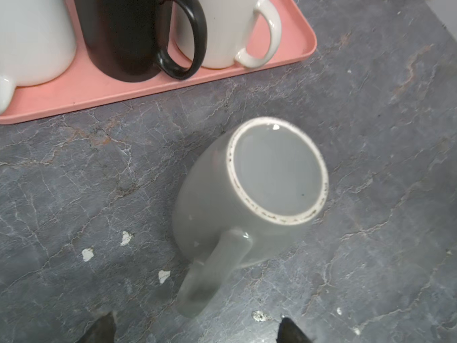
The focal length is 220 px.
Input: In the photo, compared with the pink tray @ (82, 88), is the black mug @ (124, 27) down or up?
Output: Up
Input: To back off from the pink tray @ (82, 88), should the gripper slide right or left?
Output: Right
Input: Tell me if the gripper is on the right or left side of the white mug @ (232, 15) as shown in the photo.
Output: Left
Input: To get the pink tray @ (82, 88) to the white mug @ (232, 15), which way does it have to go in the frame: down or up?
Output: Up
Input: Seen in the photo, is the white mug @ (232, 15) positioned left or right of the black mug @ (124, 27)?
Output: Right
